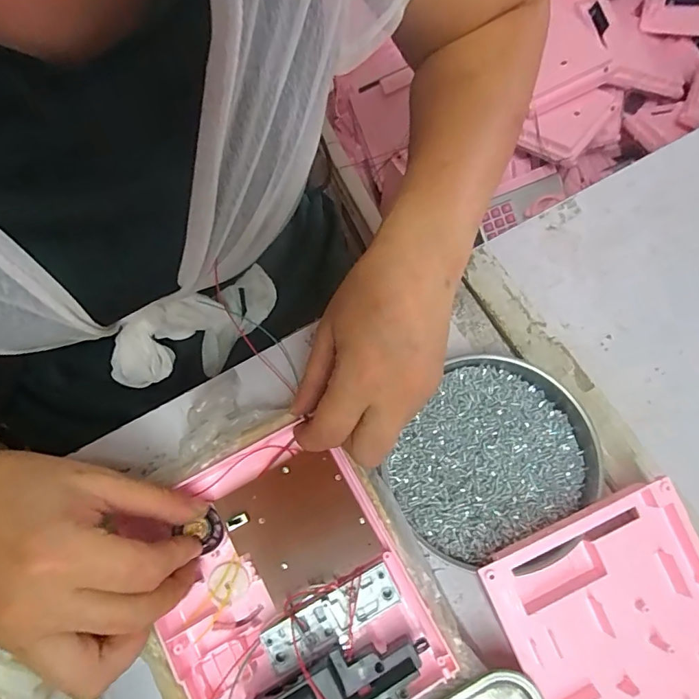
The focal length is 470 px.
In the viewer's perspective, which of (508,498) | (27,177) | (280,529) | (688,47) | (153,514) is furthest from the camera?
(688,47)

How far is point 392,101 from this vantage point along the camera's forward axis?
2.430 feet

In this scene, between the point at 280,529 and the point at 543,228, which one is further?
the point at 543,228

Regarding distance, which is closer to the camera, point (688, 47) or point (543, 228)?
point (543, 228)

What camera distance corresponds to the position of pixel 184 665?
9.47 inches

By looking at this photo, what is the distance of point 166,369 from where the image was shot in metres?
0.355

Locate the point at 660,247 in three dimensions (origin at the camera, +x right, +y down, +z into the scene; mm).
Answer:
(243, -78, 373)

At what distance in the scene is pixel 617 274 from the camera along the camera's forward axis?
360 mm

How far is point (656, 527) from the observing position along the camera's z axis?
0.275 meters

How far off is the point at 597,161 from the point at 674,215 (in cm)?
35.4

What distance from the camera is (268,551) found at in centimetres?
26.2

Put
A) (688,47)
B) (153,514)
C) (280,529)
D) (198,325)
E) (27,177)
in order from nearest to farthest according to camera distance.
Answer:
(27,177)
(153,514)
(280,529)
(198,325)
(688,47)

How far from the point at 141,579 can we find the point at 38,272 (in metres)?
0.152

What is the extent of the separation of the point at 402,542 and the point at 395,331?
122 mm

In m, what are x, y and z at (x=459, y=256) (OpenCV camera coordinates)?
(0.063, -0.052, 0.275)

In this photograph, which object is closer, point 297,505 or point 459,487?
point 297,505

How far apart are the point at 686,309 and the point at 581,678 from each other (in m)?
0.267

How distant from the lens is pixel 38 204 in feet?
0.708

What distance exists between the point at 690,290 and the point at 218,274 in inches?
13.55

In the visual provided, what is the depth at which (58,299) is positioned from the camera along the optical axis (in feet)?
0.793

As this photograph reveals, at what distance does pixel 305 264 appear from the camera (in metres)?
0.444

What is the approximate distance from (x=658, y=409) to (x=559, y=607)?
0.501ft

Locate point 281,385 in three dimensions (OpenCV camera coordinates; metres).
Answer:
(-0.047, 0.026, 0.328)
